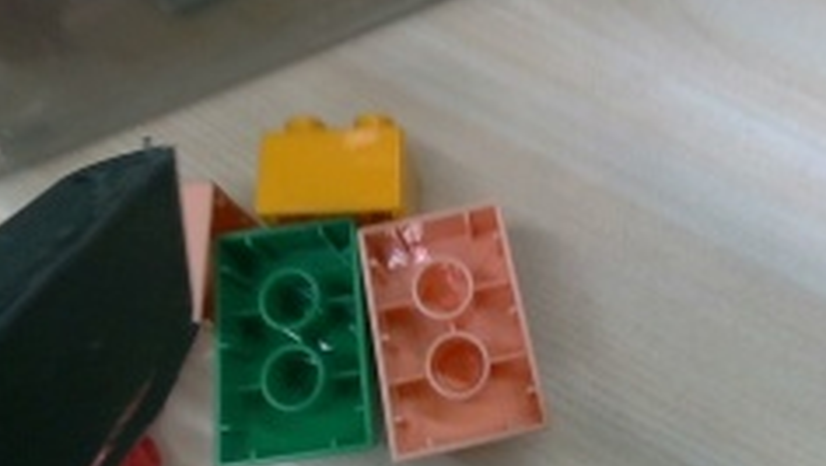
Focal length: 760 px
If you average the pixel positions of the green brick at (292,341) and the salmon brick at (449,331), is the result to the left or right of the salmon brick at (449,331)?
Answer:
left
If you rotated this photo by 180 degrees, would the yellow brick at (334,169) be the lower of the two, compared with the salmon brick at (449,331)?
Answer:
yes
Viewed from the camera, which direction does the green brick at (292,341) move if it trades places with the salmon brick at (449,331): right or left?
Answer:
right
